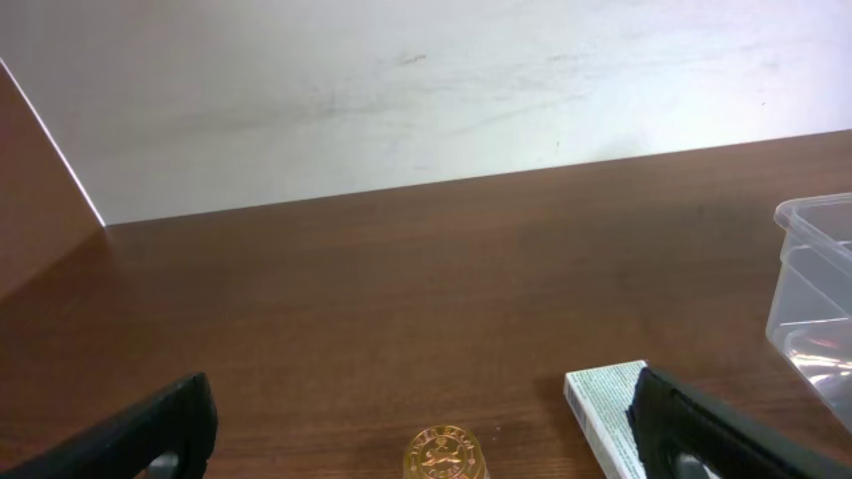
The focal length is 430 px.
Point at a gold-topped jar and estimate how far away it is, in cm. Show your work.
Pixel: (445, 451)
Opposite edges: (405, 452), (481, 452)
Size in the image = 481 - 405 = 76 px
Actual size ≈ 3.6 cm
Depth = focal length × actual size / size in the image = 430 × 3.6 / 76 = 20.4 cm
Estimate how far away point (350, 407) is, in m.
0.303
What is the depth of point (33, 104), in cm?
57.8
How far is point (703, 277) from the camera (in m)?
0.365
